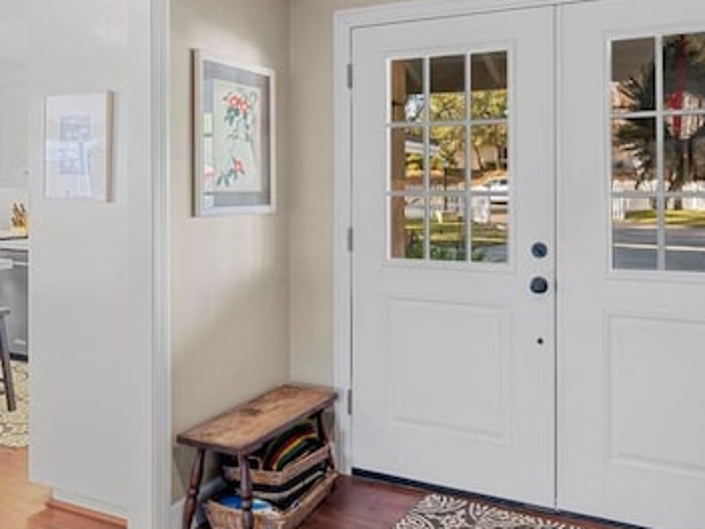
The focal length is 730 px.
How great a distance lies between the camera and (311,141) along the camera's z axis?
3538mm

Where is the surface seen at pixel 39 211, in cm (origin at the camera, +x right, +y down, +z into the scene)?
(-139, -24, 322)

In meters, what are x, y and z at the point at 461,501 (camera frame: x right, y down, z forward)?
(0.47, 1.02, 3.27)

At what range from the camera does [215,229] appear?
3.13m

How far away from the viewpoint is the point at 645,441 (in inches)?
117

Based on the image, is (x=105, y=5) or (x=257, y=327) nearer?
(x=105, y=5)

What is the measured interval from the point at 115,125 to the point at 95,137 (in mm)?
105

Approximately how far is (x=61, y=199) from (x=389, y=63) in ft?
5.22

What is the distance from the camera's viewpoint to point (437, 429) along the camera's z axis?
133 inches

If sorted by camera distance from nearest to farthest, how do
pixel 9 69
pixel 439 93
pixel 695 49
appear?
pixel 695 49 → pixel 439 93 → pixel 9 69

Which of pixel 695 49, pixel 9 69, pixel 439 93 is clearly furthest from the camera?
pixel 9 69

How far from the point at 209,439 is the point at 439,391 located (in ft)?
3.51

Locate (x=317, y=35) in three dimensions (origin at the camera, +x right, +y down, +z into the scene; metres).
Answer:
(-0.17, -1.13, 3.49)

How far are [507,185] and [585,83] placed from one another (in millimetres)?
529

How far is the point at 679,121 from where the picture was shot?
2.79m

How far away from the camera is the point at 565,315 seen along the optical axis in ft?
10.1

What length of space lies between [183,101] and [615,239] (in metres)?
1.84

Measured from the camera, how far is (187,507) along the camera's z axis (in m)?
2.97

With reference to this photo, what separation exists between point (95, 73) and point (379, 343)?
175 centimetres

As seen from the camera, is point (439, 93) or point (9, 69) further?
point (9, 69)

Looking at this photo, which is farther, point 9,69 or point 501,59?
point 9,69

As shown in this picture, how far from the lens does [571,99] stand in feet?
9.71

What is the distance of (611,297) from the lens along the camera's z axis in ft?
9.76
